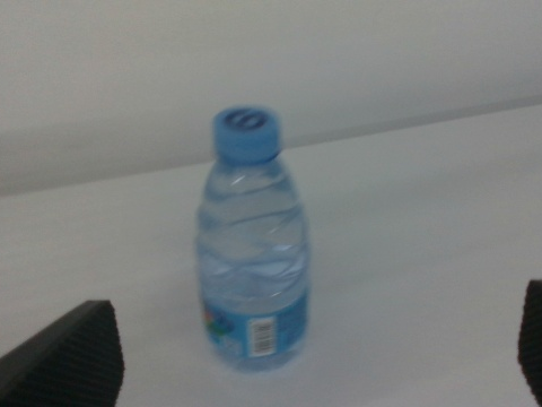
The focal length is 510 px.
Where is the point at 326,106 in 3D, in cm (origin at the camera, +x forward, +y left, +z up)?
(56.7, -6.2, 10.8)

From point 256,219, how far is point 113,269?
0.595 ft

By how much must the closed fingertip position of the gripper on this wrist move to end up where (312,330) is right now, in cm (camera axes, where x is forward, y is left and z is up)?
(22.6, -1.6, -5.7)

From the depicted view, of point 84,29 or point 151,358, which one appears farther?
point 84,29

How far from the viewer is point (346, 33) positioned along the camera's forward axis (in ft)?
1.719

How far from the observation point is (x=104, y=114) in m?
0.497

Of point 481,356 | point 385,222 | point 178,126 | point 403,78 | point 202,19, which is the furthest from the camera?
point 403,78

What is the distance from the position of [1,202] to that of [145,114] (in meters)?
0.148

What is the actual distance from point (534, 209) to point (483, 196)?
0.142 ft

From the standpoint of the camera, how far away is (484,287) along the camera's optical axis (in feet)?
1.205

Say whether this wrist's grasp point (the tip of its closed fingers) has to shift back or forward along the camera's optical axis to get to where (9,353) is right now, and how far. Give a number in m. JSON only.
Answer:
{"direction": "back", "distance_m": 0.023}

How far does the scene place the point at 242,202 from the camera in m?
0.253

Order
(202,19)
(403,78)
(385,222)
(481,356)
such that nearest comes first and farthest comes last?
1. (481,356)
2. (385,222)
3. (202,19)
4. (403,78)

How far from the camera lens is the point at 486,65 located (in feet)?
1.975

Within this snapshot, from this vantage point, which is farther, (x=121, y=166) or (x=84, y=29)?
(x=121, y=166)

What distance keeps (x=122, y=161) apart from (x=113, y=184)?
52 millimetres

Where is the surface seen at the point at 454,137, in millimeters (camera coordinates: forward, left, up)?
(533, -195, 70)

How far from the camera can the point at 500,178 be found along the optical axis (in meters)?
0.473

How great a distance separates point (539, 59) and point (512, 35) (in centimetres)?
6.3

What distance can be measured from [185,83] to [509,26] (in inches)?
14.89

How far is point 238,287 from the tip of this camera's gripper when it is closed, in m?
0.164

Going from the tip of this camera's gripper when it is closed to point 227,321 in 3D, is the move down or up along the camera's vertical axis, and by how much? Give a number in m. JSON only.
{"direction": "down", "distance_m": 0.039}

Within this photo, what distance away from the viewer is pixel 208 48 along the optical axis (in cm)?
49.1

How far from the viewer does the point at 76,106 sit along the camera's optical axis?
1.585 feet

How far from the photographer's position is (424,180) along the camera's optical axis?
47.5cm

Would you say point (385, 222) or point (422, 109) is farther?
point (422, 109)

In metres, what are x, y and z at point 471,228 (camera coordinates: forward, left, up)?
(0.419, -0.168, -0.021)
